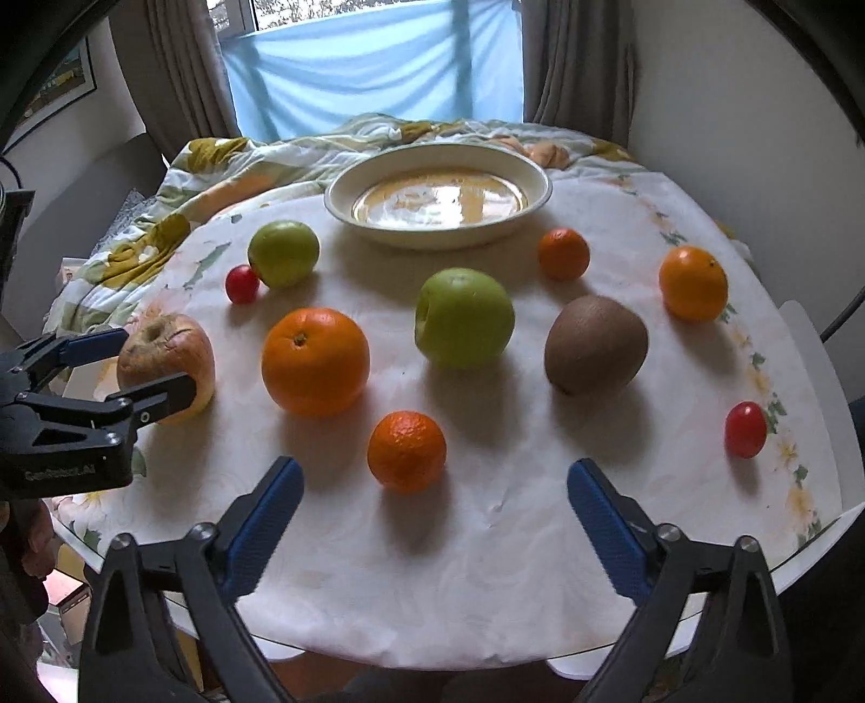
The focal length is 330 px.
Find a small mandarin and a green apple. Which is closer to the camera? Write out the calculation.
Small mandarin: at (407, 452), depth ≈ 12.9 cm
Green apple: at (464, 318), depth ≈ 15.1 cm
Depths: 12.9 < 15.1
Answer: small mandarin
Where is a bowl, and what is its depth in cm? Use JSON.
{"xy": [438, 203], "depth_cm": 27.8}
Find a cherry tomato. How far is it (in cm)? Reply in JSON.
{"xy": [242, 284], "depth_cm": 21.8}
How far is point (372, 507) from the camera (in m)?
0.144
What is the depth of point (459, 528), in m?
0.136
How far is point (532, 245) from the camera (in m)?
0.244
